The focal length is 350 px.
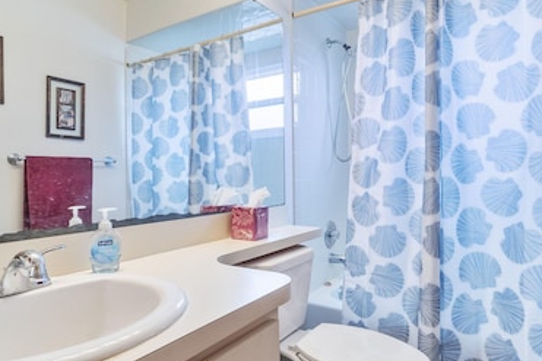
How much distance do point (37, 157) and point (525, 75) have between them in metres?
1.62

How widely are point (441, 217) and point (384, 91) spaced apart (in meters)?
0.60

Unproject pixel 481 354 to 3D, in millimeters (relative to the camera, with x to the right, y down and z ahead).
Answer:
(821, 678, 1353)

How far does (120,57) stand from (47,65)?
216 millimetres

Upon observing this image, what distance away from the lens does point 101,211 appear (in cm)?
92

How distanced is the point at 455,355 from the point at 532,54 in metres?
1.20

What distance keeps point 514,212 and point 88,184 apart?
57.7 inches

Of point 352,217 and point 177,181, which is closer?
point 177,181

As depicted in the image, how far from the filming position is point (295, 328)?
141 centimetres

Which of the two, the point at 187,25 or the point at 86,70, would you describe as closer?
the point at 86,70

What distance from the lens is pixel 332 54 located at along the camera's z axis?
222 centimetres

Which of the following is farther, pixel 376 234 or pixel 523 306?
pixel 376 234

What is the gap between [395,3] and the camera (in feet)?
5.02

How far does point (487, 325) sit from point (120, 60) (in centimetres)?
162

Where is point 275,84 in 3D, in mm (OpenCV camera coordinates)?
(23, -486, 1755)

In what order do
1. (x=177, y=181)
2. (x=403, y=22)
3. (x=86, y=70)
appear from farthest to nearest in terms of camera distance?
1. (x=403, y=22)
2. (x=177, y=181)
3. (x=86, y=70)

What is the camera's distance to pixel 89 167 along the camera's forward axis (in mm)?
989

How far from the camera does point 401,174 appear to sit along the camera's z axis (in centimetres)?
153

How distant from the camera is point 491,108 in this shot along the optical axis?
1.35m

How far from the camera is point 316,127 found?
208cm

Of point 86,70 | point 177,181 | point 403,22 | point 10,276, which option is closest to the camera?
point 10,276

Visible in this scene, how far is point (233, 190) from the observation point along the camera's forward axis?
1466 mm

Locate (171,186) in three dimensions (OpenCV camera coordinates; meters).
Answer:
(-0.35, 0.02, 1.24)
